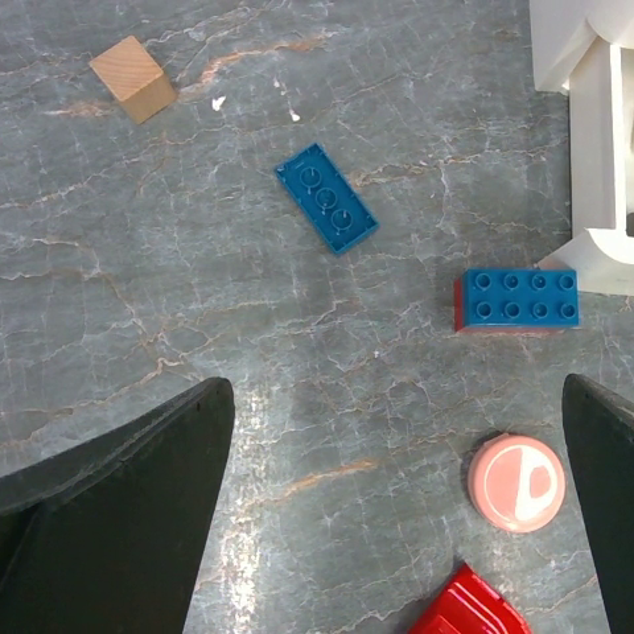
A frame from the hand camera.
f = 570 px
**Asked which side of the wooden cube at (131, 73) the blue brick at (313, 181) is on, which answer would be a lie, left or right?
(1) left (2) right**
(1) left

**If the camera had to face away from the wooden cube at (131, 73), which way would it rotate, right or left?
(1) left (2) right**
(2) right

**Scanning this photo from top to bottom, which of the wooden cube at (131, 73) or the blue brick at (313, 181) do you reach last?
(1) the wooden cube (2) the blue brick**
(2) the blue brick

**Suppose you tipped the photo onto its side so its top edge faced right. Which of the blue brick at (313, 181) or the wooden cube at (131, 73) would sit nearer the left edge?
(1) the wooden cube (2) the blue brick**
(2) the blue brick

